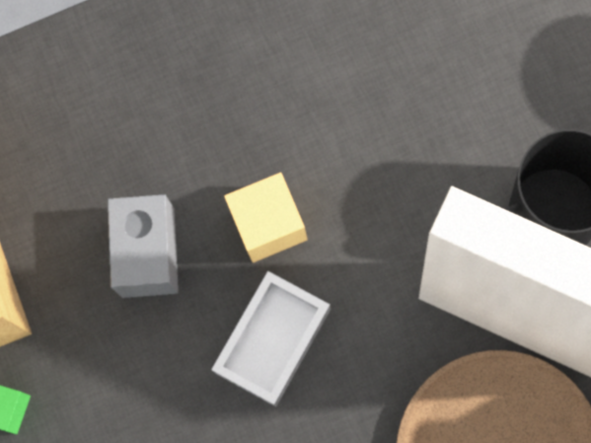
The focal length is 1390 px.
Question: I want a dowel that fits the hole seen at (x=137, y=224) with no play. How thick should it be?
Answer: 22 millimeters.

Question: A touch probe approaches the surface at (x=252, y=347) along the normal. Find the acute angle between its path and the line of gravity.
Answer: 0 deg.

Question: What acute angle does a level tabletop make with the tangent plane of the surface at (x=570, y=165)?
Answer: 89 deg.

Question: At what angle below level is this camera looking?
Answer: 77 deg.

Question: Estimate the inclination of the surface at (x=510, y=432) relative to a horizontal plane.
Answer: 0 deg.

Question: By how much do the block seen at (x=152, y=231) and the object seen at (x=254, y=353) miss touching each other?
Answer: 56 millimeters.

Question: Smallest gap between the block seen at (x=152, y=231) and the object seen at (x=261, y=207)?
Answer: 44 millimeters.

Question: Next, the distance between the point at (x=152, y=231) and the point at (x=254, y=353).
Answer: 121 millimeters.

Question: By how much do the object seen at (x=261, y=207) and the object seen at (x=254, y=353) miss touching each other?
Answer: 15 millimeters.

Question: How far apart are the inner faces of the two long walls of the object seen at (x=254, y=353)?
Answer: 42 millimeters.

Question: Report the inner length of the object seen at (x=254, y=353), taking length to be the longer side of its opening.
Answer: 74 millimeters.

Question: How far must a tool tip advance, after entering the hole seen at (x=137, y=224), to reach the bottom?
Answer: 6 millimeters.

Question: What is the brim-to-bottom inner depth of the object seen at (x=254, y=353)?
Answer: 15 millimeters.

